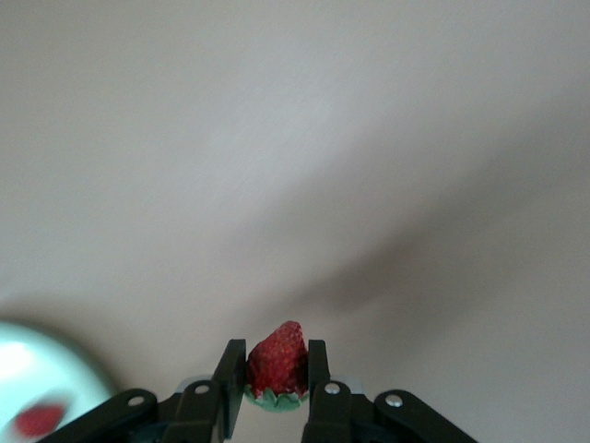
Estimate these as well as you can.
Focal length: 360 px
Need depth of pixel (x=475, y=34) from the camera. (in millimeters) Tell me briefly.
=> 226 mm.
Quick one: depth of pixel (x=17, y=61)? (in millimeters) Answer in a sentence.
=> The camera is 252 mm from pixel (x=17, y=61).
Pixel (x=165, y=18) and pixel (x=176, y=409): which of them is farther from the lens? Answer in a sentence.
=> My answer is pixel (x=165, y=18).
